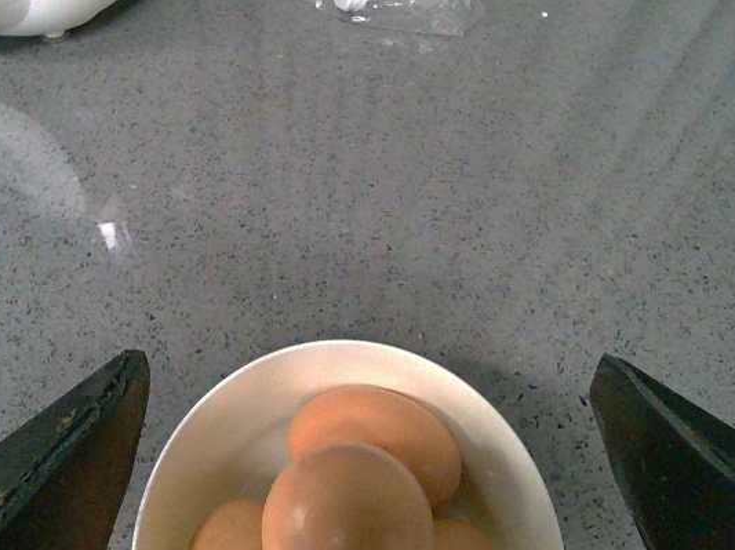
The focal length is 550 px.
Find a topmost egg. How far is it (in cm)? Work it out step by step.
Position in the image: (368, 414)
Edge pixels: (301, 410), (461, 467)
Span in pixels = √((461 - 301)² + (467 - 410)²) = 170 px
True span ≈ 5.3 cm
Distance from the camera = focal length · true span / span in pixels = 550 · 5.3 / 170 = 17.1 cm
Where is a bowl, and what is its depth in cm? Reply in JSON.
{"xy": [225, 454], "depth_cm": 17.4}
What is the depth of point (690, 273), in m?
0.27
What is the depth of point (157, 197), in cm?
28.6
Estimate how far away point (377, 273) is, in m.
0.26
